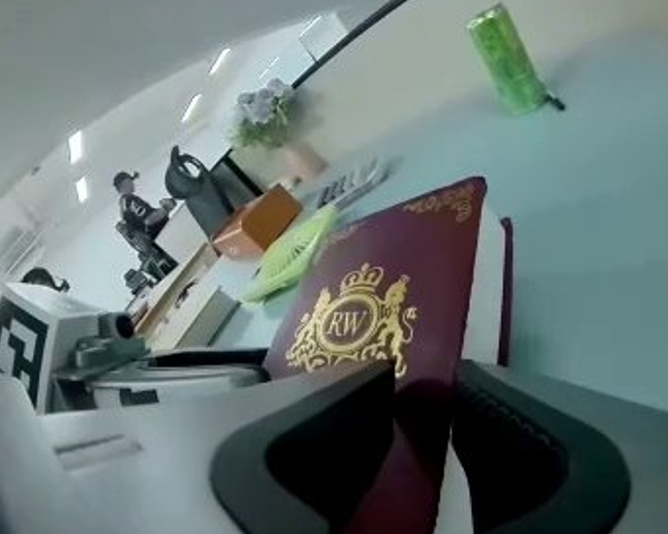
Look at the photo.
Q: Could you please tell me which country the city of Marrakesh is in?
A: Marrakesh is in Morocco.
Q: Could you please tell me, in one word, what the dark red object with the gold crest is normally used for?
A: Reading
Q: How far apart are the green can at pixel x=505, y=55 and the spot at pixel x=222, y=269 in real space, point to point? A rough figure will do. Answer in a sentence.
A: The estimated distance from the spot at pixel x=222, y=269 to the green can at pixel x=505, y=55 is 81 cm.
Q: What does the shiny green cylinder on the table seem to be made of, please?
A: Metal
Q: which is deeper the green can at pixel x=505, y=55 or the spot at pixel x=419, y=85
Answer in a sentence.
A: Out of the green can at pixel x=505, y=55 and the spot at pixel x=419, y=85, the one further from the camera is the spot at pixel x=419, y=85.
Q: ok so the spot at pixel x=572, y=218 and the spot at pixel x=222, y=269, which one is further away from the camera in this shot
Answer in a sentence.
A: From the camera's viewpoint, the farther of the spot at pixel x=572, y=218 and the spot at pixel x=222, y=269 is the spot at pixel x=222, y=269.
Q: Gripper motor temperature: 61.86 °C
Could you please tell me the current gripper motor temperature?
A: 61.86 °C
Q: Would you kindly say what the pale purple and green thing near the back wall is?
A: A bunch of flowers
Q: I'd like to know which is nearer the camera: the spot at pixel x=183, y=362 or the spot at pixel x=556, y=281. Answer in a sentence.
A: In the depth comparison of the spot at pixel x=183, y=362 and the spot at pixel x=556, y=281, the closer one is the spot at pixel x=556, y=281.
